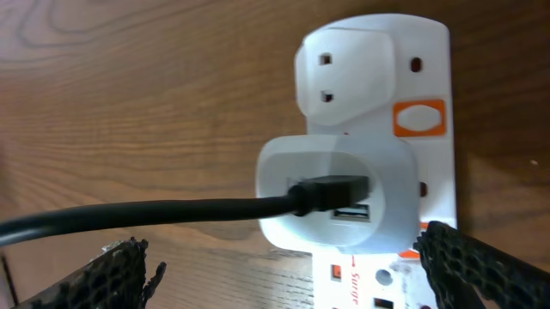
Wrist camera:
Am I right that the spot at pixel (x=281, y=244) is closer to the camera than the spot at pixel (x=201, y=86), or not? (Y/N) Y
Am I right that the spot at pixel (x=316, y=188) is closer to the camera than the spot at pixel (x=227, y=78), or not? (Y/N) Y
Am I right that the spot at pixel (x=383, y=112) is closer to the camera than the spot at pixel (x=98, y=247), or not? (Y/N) Y
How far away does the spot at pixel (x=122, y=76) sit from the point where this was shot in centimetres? 26.8 cm
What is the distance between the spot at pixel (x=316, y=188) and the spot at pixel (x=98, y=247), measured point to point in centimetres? 31.1 cm
